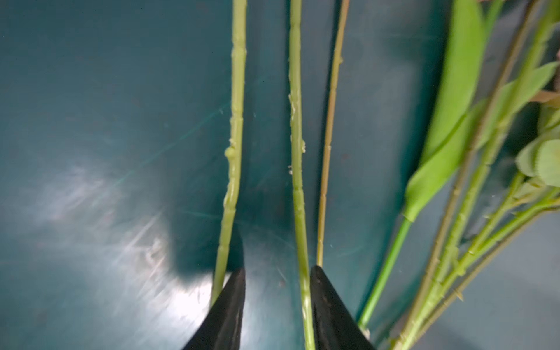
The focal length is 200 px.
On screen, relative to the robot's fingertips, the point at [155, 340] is lower.
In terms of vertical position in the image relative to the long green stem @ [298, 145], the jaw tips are further down.
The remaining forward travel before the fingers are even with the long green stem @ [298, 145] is 2.6 centimetres.
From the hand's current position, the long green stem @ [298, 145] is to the right.
